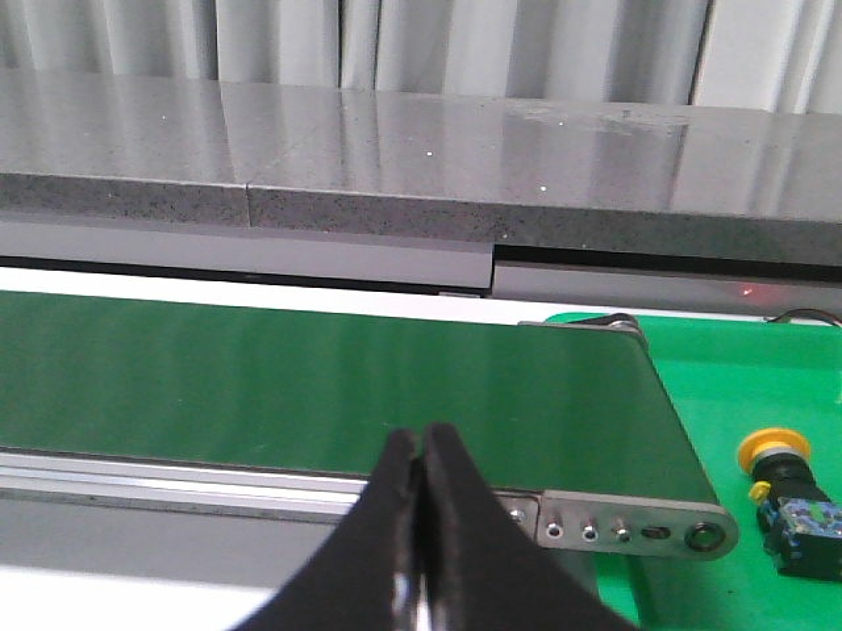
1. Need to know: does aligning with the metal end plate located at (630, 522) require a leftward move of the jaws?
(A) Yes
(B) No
B
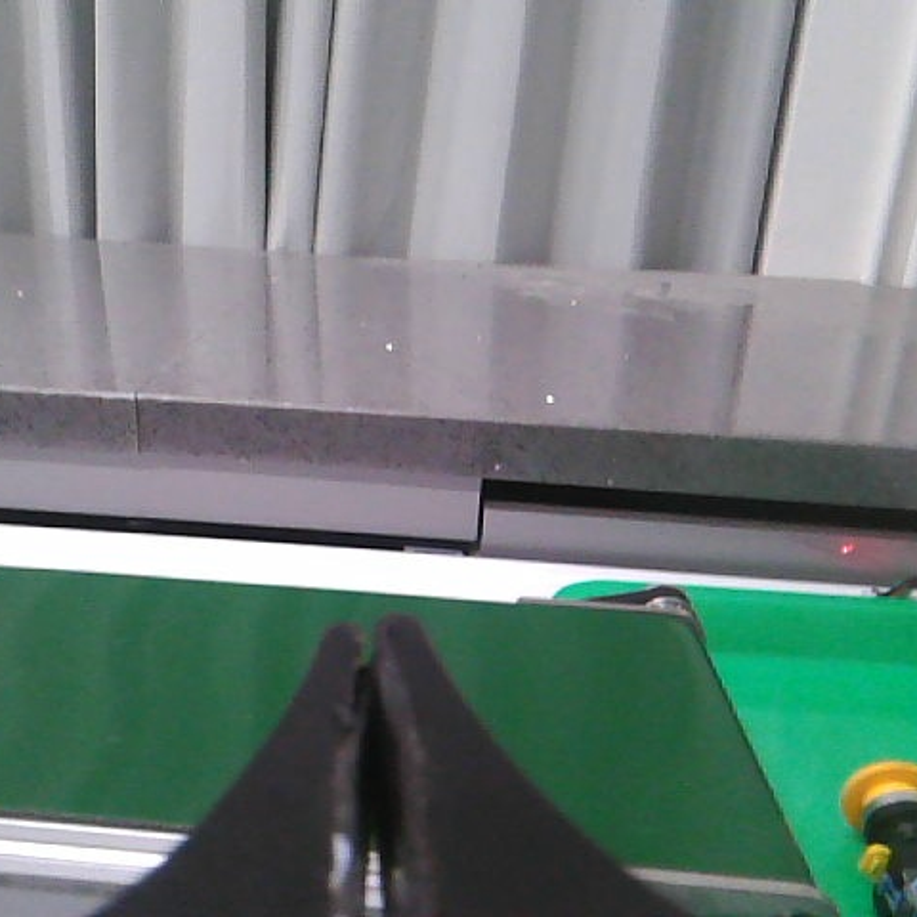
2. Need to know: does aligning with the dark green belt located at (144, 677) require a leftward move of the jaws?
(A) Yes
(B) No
A
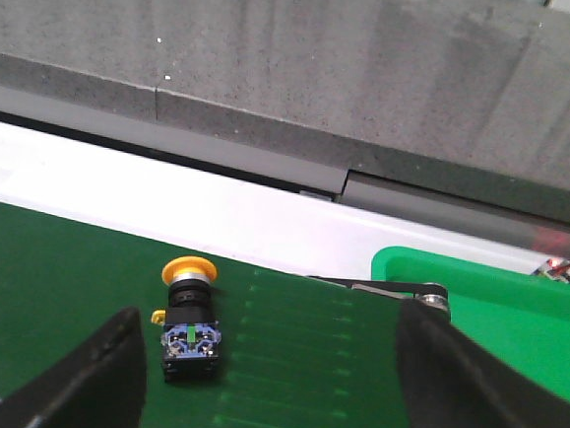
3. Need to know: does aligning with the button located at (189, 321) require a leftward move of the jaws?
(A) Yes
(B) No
A
